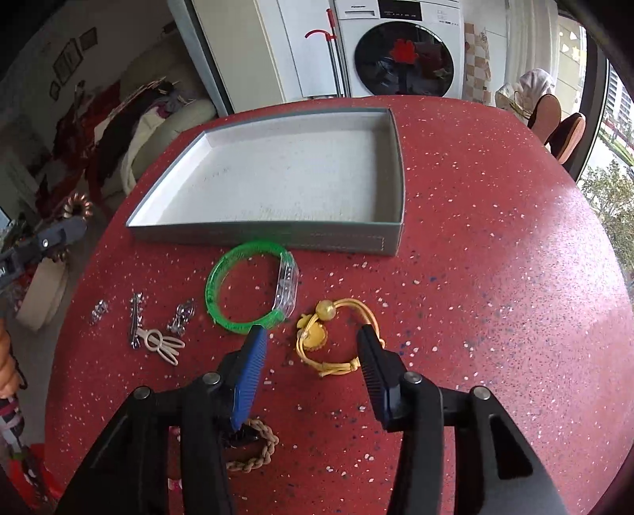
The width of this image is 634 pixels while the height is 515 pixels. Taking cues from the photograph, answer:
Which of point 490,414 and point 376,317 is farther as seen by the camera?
point 376,317

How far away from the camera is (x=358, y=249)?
6.95 inches

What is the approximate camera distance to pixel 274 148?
29.0 centimetres

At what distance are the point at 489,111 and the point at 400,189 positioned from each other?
0.383m

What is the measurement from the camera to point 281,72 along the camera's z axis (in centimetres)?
79.0

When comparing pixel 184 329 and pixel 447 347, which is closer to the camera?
pixel 447 347

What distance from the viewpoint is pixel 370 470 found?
10.3 centimetres

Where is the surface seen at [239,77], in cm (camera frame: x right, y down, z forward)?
(-30.3, -83.6, 77.4)

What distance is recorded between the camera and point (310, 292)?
0.174m

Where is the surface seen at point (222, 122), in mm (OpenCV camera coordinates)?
(-185, -315, 425)

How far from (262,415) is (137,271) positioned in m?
0.214

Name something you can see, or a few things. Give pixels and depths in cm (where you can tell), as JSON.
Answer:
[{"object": "tray", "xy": [392, 166]}, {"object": "braided beige band", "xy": [258, 448]}, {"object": "green bangle", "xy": [246, 289]}, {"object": "yellow cord bracelet", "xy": [329, 337]}, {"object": "cream clip", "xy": [164, 345], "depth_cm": 16.9}]

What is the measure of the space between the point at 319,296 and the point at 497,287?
0.450 ft

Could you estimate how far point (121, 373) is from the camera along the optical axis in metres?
0.164

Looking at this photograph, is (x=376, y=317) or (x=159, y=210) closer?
(x=376, y=317)

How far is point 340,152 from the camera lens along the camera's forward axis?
258mm

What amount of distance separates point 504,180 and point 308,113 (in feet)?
0.858

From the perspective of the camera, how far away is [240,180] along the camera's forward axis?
0.864ft
